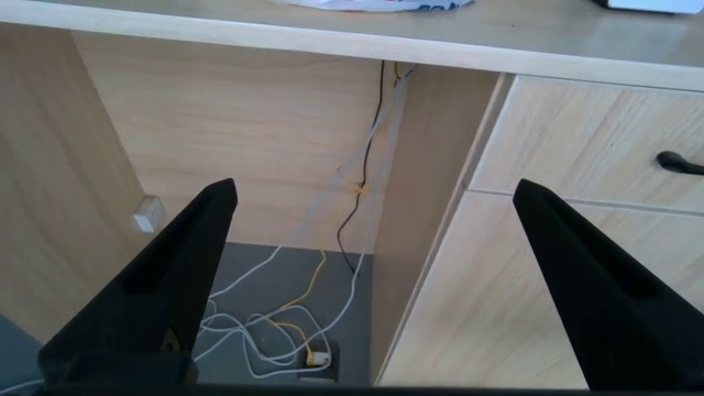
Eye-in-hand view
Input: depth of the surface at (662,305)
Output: 0.082 meters
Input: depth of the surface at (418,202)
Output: 0.620 meters
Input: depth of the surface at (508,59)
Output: 0.288 meters
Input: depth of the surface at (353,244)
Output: 1.282 meters
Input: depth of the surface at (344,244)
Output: 1.287 meters
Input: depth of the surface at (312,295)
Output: 1.219 meters
